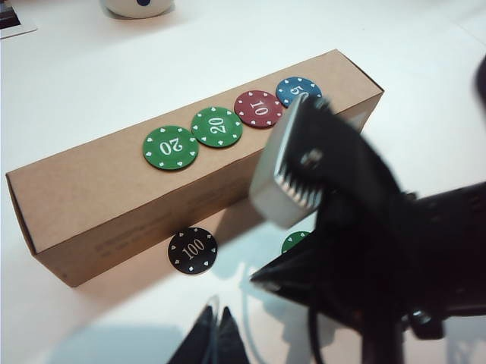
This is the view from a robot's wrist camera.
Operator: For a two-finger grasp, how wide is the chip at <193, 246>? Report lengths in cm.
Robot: 3.8
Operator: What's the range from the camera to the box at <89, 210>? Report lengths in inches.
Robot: 8.4
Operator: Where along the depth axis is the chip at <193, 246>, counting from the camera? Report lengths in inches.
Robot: 10.9
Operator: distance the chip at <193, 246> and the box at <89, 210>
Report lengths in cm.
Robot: 8.9
